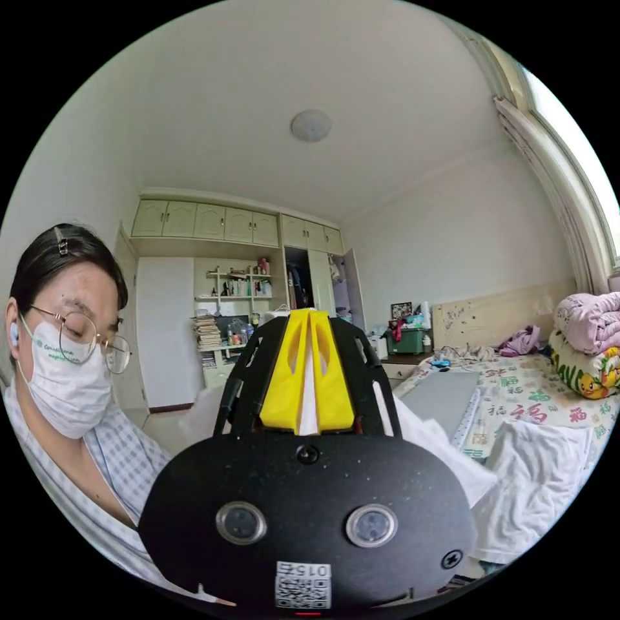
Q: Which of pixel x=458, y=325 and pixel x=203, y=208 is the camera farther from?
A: Pixel x=203, y=208, by depth.
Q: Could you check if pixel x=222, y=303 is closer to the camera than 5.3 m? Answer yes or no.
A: Yes
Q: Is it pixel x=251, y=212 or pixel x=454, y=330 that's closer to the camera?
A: Closer: pixel x=454, y=330
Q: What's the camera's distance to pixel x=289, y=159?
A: 2.18 m or so.
